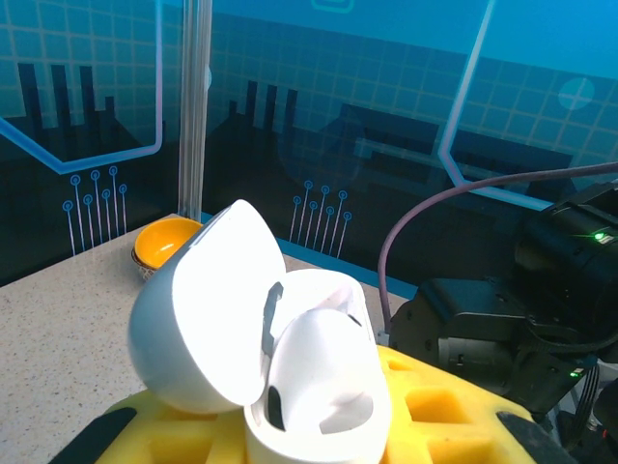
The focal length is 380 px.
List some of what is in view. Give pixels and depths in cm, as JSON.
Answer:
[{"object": "white charging case", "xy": [290, 358], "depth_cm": 7.0}]

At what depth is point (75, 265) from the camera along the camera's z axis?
1.972 ft

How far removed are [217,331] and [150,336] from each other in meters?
0.011

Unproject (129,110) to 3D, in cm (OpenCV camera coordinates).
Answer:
(-31.4, -21.1, 65.4)

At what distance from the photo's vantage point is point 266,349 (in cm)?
7.3

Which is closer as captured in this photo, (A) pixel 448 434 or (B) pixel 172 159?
(A) pixel 448 434

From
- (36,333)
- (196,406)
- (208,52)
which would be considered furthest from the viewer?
(208,52)

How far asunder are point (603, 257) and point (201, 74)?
2.389ft

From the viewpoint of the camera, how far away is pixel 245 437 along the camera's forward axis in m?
0.065

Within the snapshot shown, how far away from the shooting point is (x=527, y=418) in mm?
69

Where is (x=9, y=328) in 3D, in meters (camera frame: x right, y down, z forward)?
(-0.374, 0.121, 0.464)

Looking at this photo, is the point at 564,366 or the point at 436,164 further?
the point at 436,164

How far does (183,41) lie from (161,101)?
0.400 ft

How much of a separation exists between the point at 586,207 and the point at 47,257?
0.693 meters

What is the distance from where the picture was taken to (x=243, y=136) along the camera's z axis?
770mm

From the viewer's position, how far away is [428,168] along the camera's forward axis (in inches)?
25.66

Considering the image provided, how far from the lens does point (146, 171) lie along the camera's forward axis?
732mm

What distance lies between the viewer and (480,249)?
0.664m
